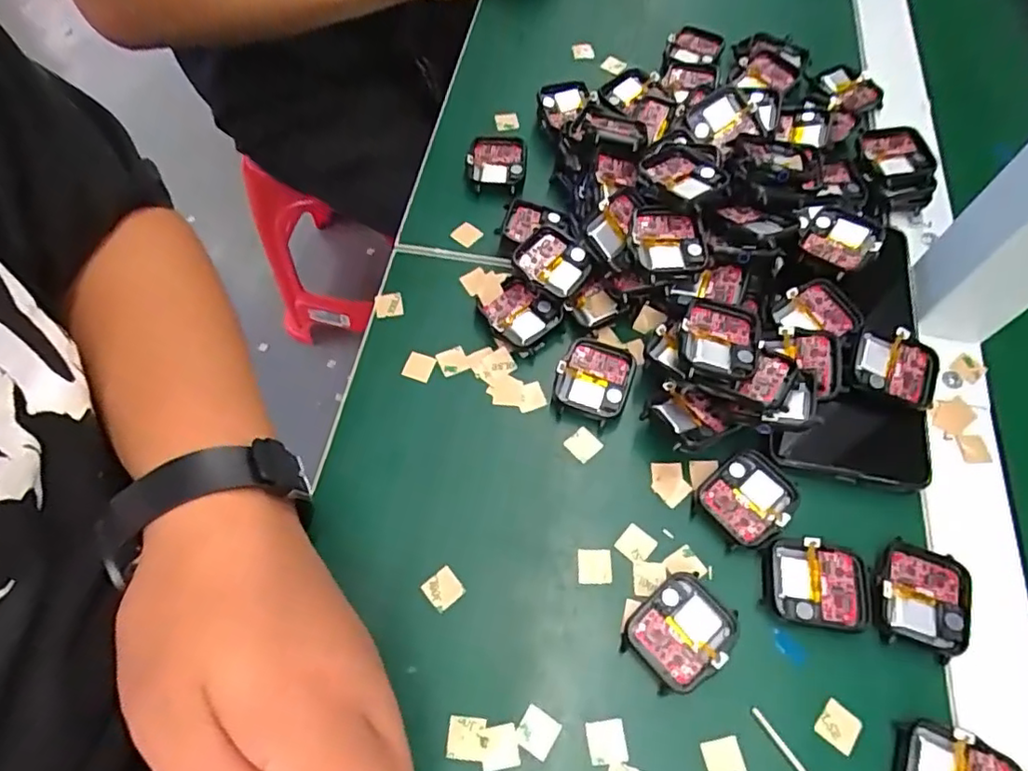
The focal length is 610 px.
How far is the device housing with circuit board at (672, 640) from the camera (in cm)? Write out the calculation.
Endpoints: (647, 599), (719, 670)
True size ≈ 4.5 cm
Apparent size = sqrt((719 - 647)^2 + (670 - 599)^2) = 101 px
Depth = focal length * true size / apparent size = 610 * 4.5 / 101 = 27.2 cm
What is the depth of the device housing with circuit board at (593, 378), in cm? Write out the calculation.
Endpoints: (624, 349), (600, 430)
True size ≈ 4.5 cm
Apparent size = sqrt((624 - 600)^2 + (430 - 349)^2) = 84 px
Depth = focal length * true size / apparent size = 610 * 4.5 / 84 = 32.7 cm
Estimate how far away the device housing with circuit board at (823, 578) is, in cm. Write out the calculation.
Endpoints: (763, 584), (867, 584)
True size ≈ 4.7 cm
Apparent size = 867 - 763 = 104 px
Depth = focal length * true size / apparent size = 610 * 4.7 / 104 = 27.6 cm
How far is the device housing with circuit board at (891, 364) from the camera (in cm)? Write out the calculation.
Endpoints: (850, 349), (937, 377)
True size ≈ 4.6 cm
Apparent size = sqrt((937 - 850)^2 + (377 - 349)^2) = 91 px
Depth = focal length * true size / apparent size = 610 * 4.6 / 91 = 30.8 cm
